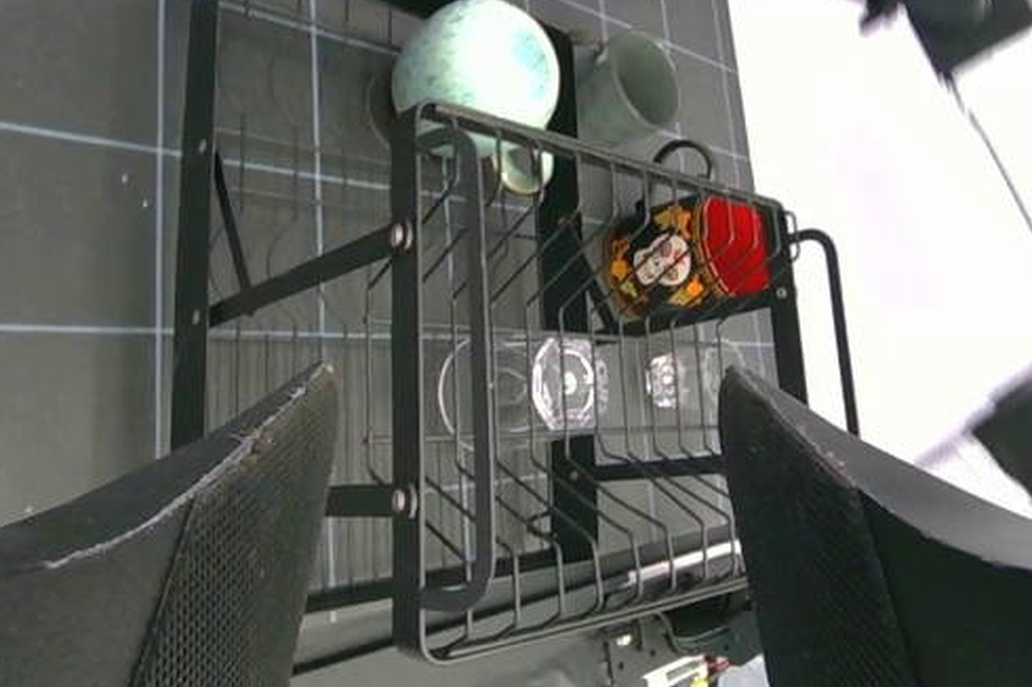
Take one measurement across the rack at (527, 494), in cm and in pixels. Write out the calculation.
Actual size ~ 45.2 cm
Edge pixels: (330, 610), (563, 34)
Size in pixels = sqrt((563 - 330)**2 + (610 - 34)**2) = 621 px
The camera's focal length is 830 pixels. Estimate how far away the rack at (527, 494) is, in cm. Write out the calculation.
Distance = focal length * actual size / size in pixels = 830 * 45.2 / 621 = 60.4 cm
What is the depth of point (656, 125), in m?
0.714
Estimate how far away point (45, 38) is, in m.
0.457
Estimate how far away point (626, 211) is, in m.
0.789
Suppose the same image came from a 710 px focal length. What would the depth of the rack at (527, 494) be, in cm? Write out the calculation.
Distance = focal length * actual size / size in pixels = 710 * 45.2 / 621 = 51.7 cm
